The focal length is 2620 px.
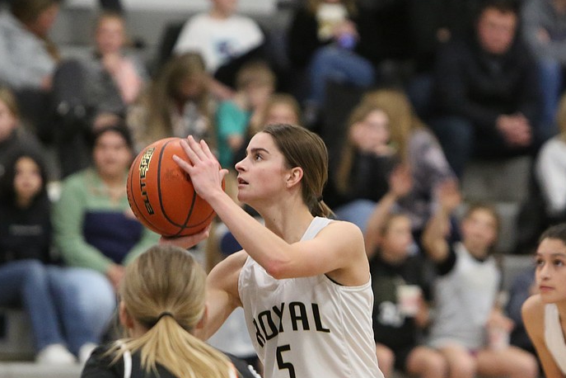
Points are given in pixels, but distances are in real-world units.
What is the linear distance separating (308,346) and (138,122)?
29.7ft

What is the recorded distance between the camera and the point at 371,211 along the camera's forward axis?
50.6 ft

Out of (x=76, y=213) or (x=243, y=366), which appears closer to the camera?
(x=243, y=366)

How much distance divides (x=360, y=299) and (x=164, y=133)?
28.5ft

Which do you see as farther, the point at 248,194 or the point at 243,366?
the point at 248,194

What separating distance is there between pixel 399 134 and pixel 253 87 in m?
1.11

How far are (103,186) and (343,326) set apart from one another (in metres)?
7.84

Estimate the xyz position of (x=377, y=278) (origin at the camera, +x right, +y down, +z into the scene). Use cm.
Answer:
(54, 51, 1495)

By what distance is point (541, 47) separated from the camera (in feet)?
62.2

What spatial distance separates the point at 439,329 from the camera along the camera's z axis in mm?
15387

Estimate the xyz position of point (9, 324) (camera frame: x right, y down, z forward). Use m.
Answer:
(-1.56, 0.77, 15.00)

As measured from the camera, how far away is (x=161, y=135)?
16.0 meters

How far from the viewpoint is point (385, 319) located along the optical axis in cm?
1483

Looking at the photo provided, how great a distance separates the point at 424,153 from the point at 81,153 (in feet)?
7.04

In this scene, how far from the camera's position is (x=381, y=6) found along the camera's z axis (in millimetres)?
19703

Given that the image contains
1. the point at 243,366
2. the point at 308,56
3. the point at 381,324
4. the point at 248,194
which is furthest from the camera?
the point at 308,56

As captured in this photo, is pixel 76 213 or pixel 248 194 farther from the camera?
pixel 76 213

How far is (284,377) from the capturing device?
7.42 meters

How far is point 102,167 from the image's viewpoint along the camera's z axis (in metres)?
15.0

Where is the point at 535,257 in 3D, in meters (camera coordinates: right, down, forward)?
(0.89, 0.24, 9.21)

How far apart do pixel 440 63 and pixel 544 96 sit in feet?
3.26

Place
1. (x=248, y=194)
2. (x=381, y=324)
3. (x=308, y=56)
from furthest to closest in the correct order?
(x=308, y=56)
(x=381, y=324)
(x=248, y=194)

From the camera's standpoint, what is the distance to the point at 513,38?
1832 centimetres
